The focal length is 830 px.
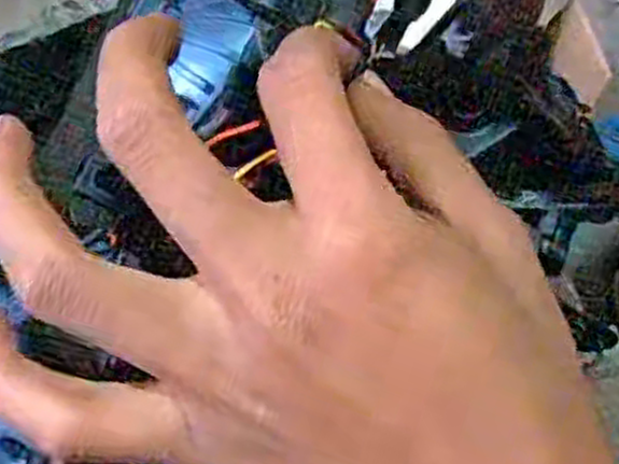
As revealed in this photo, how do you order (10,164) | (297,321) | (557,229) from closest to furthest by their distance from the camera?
1. (297,321)
2. (10,164)
3. (557,229)

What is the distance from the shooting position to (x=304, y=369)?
0.181m

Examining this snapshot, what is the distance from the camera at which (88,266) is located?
18.3 cm

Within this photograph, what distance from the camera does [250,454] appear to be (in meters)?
0.190

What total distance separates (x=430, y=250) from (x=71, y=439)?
8.8cm

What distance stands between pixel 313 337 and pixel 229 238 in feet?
0.091

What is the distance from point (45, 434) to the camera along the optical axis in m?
0.185

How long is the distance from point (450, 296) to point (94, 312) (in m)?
0.077

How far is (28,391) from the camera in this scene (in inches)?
7.46

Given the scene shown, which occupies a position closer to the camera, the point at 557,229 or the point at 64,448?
the point at 64,448

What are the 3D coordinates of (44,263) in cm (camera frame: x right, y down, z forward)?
(-5.6, 0.7, 18.0)

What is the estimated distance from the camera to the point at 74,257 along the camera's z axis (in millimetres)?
183

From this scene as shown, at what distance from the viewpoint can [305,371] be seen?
18.1 cm

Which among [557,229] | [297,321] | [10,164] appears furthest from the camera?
[557,229]

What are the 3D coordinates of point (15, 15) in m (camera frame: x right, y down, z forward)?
(-0.261, -0.193, 0.757)

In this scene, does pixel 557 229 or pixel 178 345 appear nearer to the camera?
pixel 178 345

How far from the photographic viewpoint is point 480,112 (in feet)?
1.059

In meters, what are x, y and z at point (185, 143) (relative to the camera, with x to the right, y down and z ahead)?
(-0.027, -0.019, 0.184)

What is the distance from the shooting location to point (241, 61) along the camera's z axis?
0.253 metres

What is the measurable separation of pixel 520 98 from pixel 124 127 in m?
0.200

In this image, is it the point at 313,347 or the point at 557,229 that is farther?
the point at 557,229

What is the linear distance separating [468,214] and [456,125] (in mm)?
120
